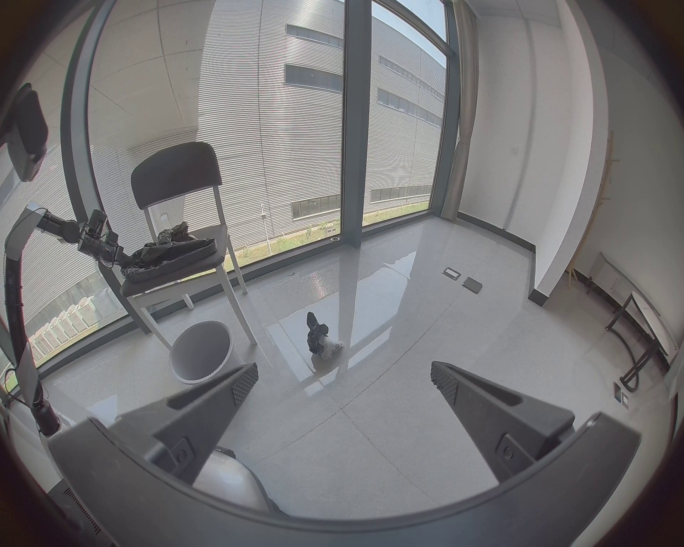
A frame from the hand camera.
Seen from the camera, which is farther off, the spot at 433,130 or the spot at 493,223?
The spot at 493,223
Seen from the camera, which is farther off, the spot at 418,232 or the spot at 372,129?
The spot at 418,232
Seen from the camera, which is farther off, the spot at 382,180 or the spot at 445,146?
The spot at 445,146
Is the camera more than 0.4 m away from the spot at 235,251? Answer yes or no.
Yes
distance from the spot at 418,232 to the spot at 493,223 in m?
1.20 m
